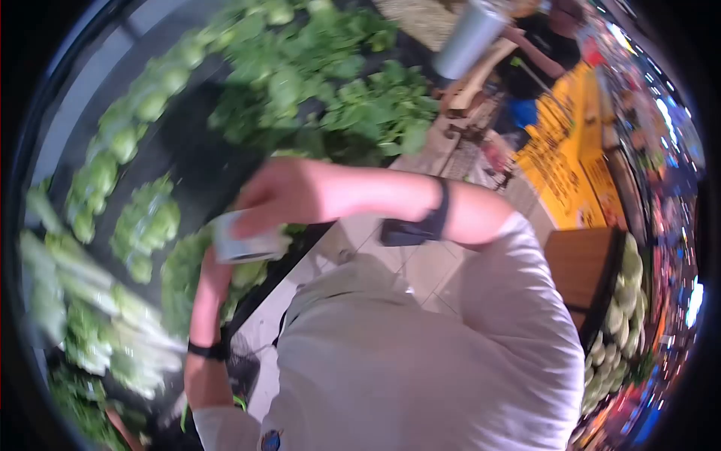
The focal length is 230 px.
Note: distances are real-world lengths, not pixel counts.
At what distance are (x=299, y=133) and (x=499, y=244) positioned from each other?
57.0cm

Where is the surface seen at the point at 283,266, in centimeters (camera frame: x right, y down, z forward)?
(-24.9, 10.5, 71.6)

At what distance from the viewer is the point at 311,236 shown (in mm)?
779

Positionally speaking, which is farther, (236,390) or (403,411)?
(236,390)

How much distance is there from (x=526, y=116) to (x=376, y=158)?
101.9 cm

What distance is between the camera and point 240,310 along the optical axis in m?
0.68

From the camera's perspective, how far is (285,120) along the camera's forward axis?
0.52 m

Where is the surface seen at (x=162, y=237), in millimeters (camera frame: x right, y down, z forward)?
(-556, 9, 470)

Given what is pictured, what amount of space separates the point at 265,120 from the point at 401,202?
1.507ft

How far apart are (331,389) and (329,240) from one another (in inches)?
48.97

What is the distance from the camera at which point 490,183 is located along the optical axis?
1.22 meters

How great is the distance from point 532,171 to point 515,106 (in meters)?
0.65

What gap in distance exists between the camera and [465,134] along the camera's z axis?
47.79 inches

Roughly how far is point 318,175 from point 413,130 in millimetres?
673

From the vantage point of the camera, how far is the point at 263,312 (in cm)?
145.8

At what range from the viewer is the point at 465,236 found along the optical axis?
0.856 feet

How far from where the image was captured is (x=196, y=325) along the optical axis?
11.52 inches

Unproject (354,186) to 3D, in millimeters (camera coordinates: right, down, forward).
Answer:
(-5, -42, 201)

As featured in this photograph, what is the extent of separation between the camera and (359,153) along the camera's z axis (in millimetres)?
703
